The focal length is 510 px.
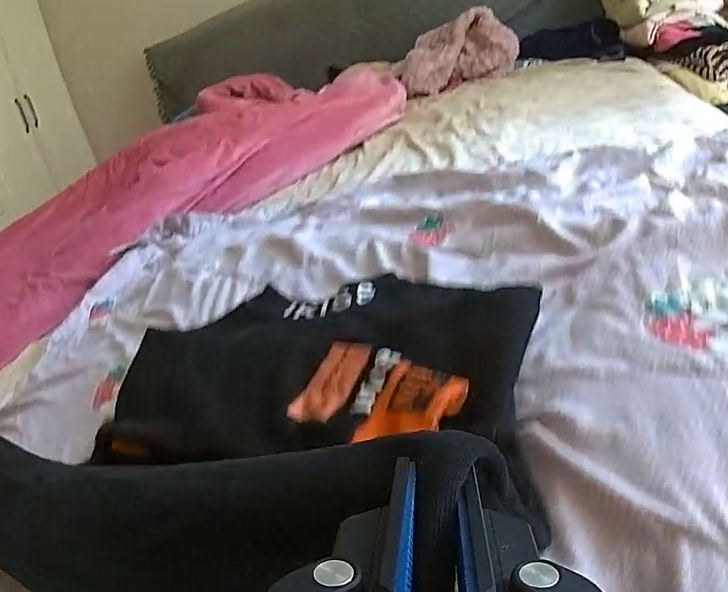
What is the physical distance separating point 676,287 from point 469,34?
1565 mm

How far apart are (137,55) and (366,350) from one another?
273.5 centimetres

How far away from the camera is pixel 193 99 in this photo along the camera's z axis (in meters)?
2.241

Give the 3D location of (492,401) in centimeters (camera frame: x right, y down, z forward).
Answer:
(7.8, 6.4, 29.8)

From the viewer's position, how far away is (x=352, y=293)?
469mm

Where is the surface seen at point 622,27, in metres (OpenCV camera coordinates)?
(0.899, -1.026, 1.491)

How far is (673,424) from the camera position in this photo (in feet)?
0.778

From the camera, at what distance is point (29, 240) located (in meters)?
1.149

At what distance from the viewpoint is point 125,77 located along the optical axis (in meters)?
2.441

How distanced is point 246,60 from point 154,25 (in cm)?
71.2

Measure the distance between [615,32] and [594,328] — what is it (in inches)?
68.51

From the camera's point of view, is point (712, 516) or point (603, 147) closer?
point (712, 516)

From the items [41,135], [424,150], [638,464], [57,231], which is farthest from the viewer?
[41,135]

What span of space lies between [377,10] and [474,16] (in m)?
0.487

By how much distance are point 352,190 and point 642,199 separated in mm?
425

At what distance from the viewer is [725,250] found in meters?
0.354

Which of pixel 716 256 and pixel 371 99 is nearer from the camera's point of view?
pixel 716 256

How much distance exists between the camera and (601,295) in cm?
36.6

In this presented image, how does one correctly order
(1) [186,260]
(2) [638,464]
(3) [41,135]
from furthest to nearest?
(3) [41,135]
(1) [186,260]
(2) [638,464]

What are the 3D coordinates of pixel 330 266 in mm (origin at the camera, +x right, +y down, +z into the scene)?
(-38, -33, 564)

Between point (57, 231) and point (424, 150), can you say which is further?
point (57, 231)

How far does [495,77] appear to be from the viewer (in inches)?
60.98

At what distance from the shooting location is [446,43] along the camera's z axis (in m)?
1.603
